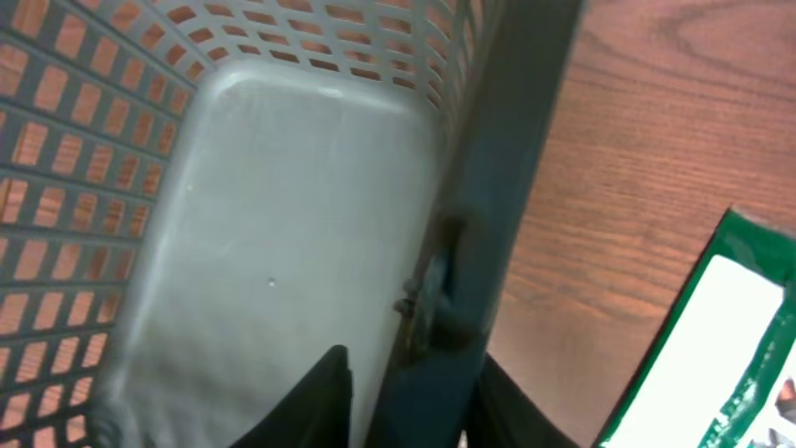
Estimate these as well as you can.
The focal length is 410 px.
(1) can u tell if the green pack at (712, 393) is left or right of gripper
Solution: right
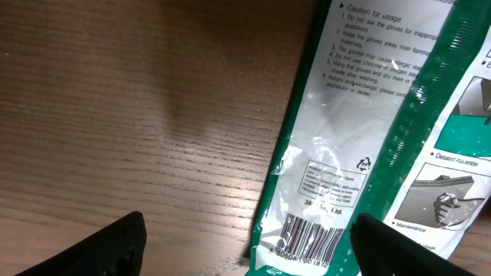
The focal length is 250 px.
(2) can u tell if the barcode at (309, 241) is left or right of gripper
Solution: right
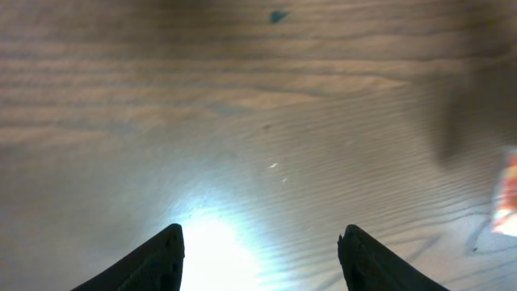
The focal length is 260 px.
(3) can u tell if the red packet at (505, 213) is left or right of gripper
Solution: right
